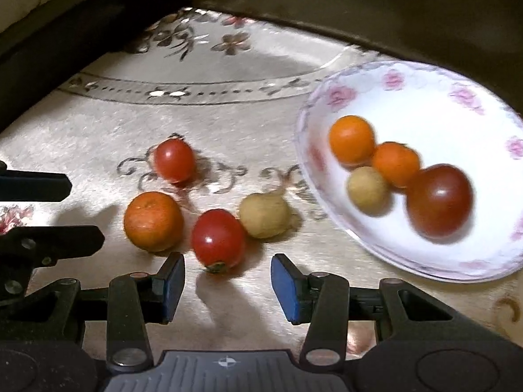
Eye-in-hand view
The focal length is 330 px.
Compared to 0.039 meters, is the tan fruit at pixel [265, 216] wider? no
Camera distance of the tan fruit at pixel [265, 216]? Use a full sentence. Looking through the camera, the tan fruit at pixel [265, 216] is about 0.174 meters away.
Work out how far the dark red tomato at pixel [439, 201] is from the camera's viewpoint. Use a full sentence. Measured from the camera, the dark red tomato at pixel [439, 201] is 0.142 meters away.
